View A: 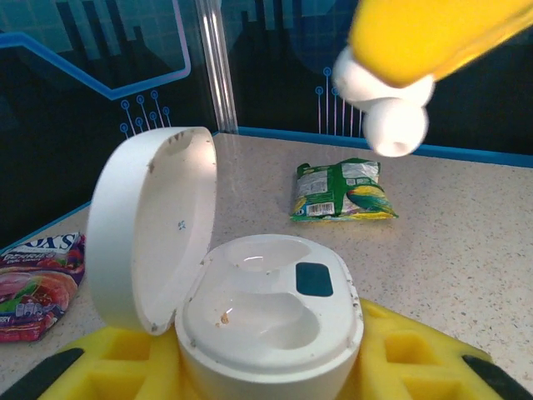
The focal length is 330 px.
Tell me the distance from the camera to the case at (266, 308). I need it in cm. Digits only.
6.4
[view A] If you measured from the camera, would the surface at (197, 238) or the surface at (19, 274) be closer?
surface at (197, 238)
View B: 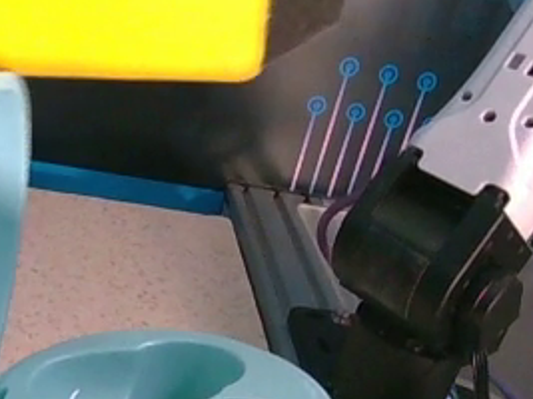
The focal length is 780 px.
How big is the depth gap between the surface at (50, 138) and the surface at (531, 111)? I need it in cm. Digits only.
29.4
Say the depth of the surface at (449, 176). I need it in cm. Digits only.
39.0
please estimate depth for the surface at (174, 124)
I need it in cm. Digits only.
69.4
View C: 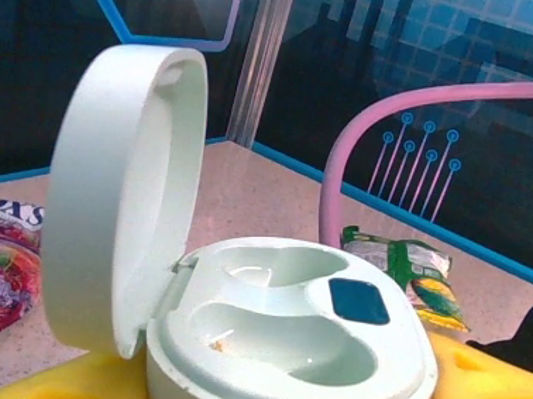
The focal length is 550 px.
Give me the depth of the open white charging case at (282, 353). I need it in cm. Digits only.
7.3
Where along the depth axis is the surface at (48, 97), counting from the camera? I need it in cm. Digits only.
63.8
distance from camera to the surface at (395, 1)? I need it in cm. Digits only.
79.9
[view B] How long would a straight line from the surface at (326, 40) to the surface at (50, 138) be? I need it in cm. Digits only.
25.4
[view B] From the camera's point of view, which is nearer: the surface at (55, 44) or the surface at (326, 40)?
surface at (55, 44)
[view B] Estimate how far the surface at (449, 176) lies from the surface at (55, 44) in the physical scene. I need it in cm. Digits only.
33.0
